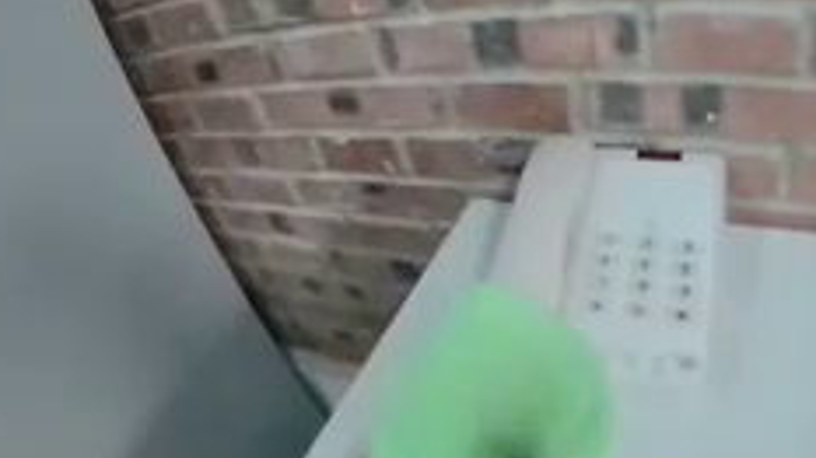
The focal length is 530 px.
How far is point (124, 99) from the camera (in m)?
0.540
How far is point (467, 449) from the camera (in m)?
0.094
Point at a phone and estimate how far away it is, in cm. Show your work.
Position in the image: (614, 232)
Edge pixels: (497, 250), (716, 273)
Size in the image = sqrt((716 - 497)**2 + (273 - 250)**2) = 220 px
Physical size ~ 15.7 cm
Depth = focal length * physical size / size in the image = 530 * 15.7 / 220 = 37.8 cm
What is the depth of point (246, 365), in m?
0.759
